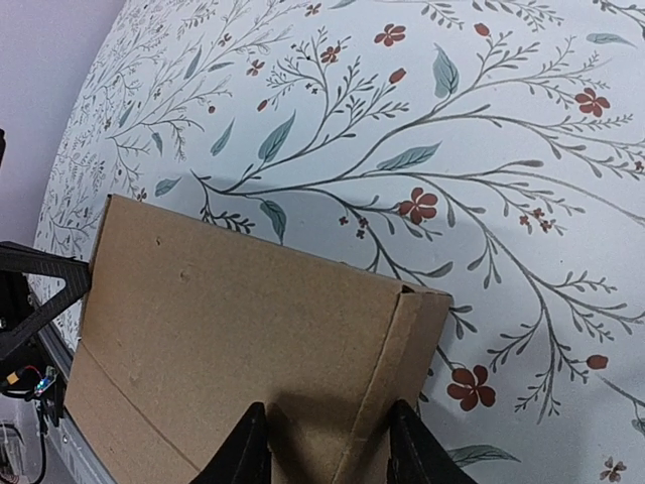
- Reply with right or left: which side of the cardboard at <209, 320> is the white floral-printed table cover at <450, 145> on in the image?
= right
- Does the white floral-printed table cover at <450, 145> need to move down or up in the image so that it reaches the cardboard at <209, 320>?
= down
